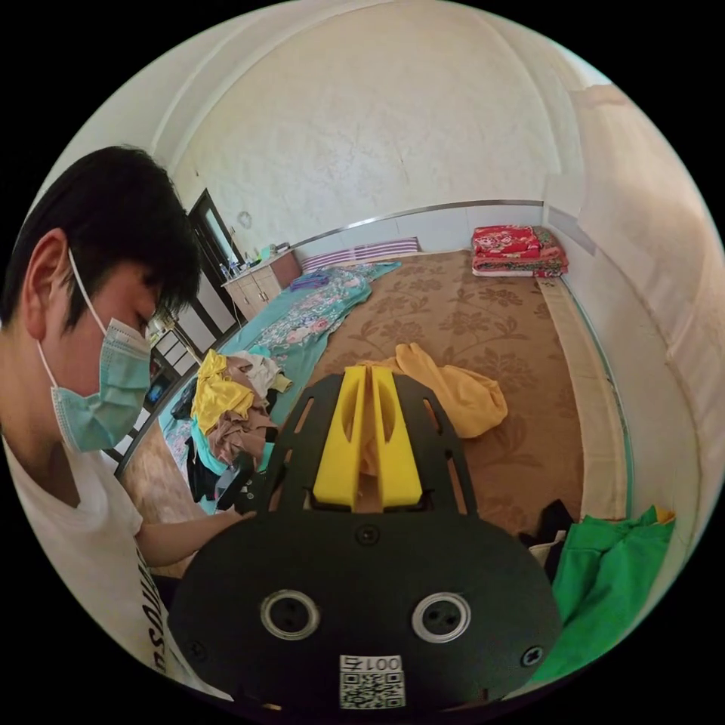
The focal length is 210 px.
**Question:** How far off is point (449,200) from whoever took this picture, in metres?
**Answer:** about 1.24 meters

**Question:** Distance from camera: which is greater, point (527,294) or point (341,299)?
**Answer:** point (341,299)

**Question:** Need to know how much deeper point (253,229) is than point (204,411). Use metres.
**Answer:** about 1.52 meters

